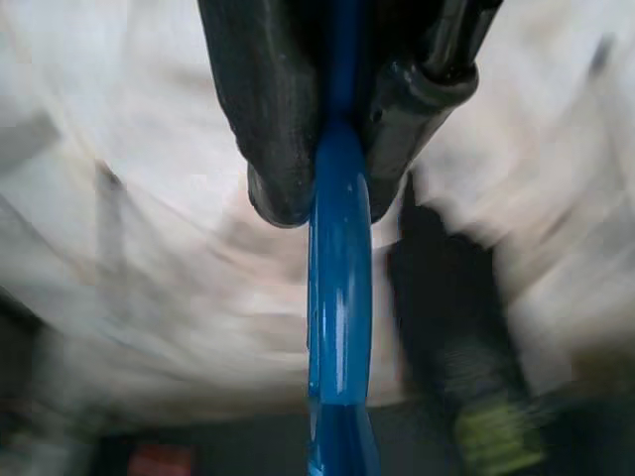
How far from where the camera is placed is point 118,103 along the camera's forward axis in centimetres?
81.7

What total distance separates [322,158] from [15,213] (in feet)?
3.973

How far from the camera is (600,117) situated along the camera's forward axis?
2.699ft

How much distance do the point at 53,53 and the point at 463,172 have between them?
0.886 m

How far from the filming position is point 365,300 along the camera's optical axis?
0.064 m

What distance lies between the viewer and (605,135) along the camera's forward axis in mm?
846

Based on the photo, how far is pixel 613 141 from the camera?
33.64 inches

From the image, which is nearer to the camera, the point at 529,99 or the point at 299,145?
the point at 299,145

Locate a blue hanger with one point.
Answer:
[339, 326]

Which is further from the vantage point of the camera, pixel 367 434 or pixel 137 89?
pixel 137 89

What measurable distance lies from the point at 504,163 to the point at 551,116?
0.126 m

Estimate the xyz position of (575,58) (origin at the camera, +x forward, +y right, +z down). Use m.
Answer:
(0.765, 0.502, -0.357)

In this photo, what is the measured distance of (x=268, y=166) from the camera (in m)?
0.069

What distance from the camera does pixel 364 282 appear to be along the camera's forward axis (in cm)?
6.3

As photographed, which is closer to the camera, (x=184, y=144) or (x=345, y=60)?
(x=345, y=60)

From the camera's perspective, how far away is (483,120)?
0.824 m

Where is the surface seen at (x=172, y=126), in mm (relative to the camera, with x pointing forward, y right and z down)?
(841, -310, -246)

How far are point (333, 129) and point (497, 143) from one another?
903 millimetres
